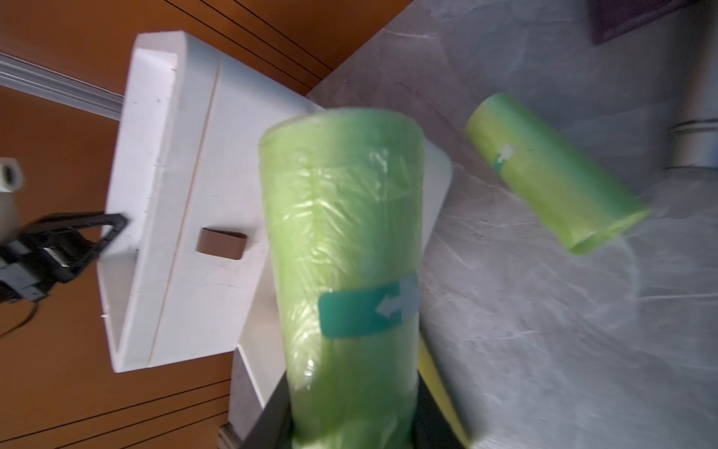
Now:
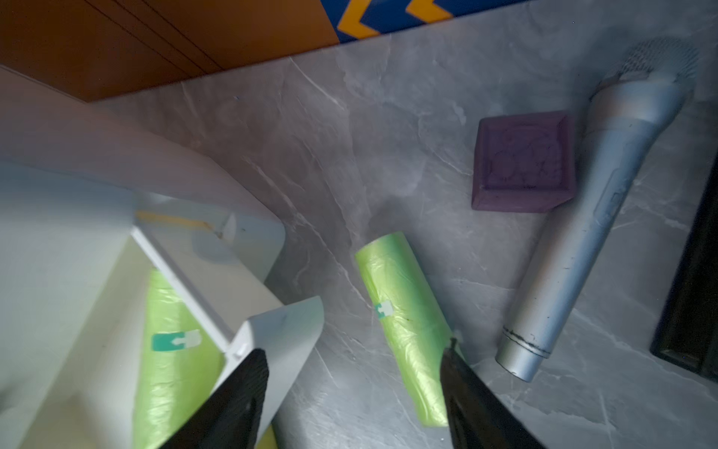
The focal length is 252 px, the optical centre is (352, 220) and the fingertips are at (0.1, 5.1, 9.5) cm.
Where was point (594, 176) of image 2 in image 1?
out of view
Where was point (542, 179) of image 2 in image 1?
out of view
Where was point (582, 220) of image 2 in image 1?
out of view
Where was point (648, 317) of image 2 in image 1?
out of view
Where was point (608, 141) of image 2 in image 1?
out of view
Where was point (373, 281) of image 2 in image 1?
[487, 137]
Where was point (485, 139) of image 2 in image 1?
out of view
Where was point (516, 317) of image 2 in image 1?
[685, 105]
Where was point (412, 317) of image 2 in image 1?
[535, 147]
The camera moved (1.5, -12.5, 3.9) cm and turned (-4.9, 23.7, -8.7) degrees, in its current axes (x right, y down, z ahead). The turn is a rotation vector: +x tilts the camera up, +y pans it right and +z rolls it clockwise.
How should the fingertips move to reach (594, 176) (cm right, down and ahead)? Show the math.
In image 1: out of view, so can't triangulate
Depth by eye ≈ 17.6 cm
Right of the camera ≈ 17.0 cm
Down from the camera ≈ -2.9 cm
From the fingertips = (right, down, depth) - fingertips = (17.0, -2.9, 17.6) - (0.1, 5.1, 9.5) = (16.9, -8.0, 8.1) cm
Between the fingers? no
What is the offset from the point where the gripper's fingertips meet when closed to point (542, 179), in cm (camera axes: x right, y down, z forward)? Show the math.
In image 1: out of view, so can't triangulate
Depth by eye ≈ 17.3 cm
Right of the camera ≈ 13.1 cm
Down from the camera ≈ -2.6 cm
From the fingertips = (right, down, depth) - fingertips = (13.1, -2.6, 17.3) - (0.1, 5.1, 9.5) = (13.0, -7.7, 7.8) cm
Between the fingers? no
